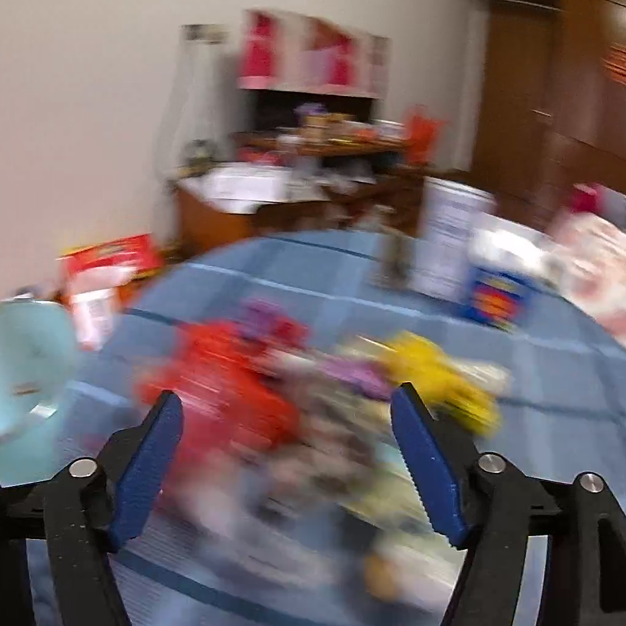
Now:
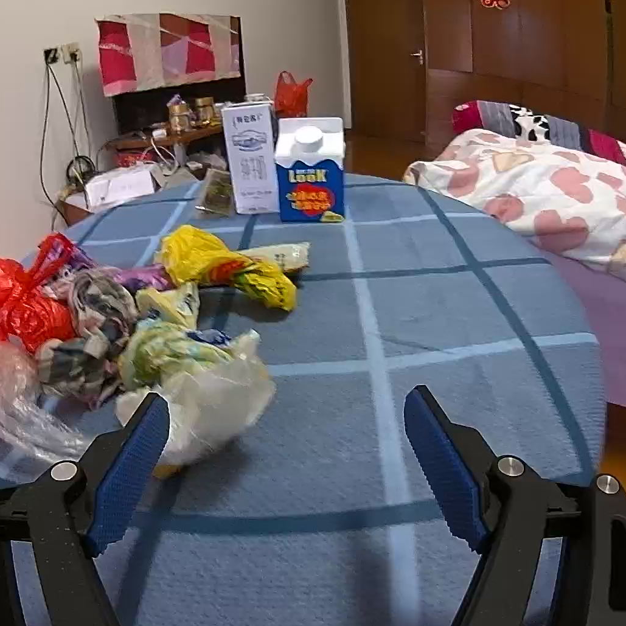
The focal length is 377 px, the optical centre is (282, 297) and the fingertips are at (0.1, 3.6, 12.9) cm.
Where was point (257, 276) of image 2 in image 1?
[469, 403]
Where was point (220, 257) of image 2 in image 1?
[446, 381]
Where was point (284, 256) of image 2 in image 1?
[484, 379]
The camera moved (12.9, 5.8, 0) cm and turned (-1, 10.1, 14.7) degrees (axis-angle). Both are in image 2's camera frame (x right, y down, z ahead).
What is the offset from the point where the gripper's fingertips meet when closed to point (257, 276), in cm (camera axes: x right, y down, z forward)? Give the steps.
Match in image 1: (469, 403)
Lens distortion: too large to triangulate
Depth by eye: about 27.6 cm
Right of the camera = (x - centre x) * depth / focal length = (257 - 282) * 27.6 / 377 = -1.8 cm
Down from the camera = (y - centre y) * depth / focal length = (276 - 297) * 27.6 / 377 = -1.5 cm
From the fingertips = (right, down, depth) - fingertips = (-1.8, -1.5, 27.6) - (0.1, 3.6, 12.9) = (-1.9, -5.1, 14.7) cm
Is that point where the fingertips would close? no
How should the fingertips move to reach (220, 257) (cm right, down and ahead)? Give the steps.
Match in image 1: (446, 381)
Lens distortion: too large to triangulate
Depth by eye: about 26.2 cm
Right of the camera = (x - centre x) * depth / focal length = (220 - 282) * 26.2 / 377 = -4.3 cm
Down from the camera = (y - centre y) * depth / focal length = (257 - 297) * 26.2 / 377 = -2.8 cm
From the fingertips = (right, down, depth) - fingertips = (-4.3, -2.8, 26.2) - (0.1, 3.6, 12.9) = (-4.4, -6.4, 13.3) cm
Is that point where the fingertips would close? no
